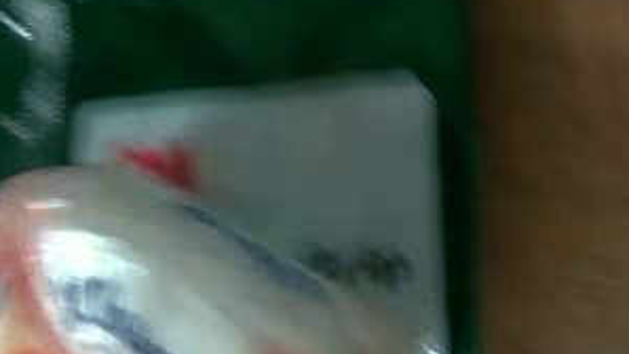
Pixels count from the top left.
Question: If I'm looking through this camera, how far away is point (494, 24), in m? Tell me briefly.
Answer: From where the picture was taken, point (494, 24) is about 0.106 metres away.

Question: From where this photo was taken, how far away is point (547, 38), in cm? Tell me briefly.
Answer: Point (547, 38) is at a depth of 10.3 centimetres.

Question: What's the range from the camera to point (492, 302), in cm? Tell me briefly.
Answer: The distance from the camera to point (492, 302) is 11.2 centimetres.

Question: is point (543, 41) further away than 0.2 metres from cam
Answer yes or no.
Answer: no

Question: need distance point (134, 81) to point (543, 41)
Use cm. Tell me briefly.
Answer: distance from point (134, 81) to point (543, 41) is roughly 7.0 centimetres

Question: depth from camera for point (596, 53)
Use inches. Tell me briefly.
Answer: The camera sees point (596, 53) at a depth of 4.0 inches.

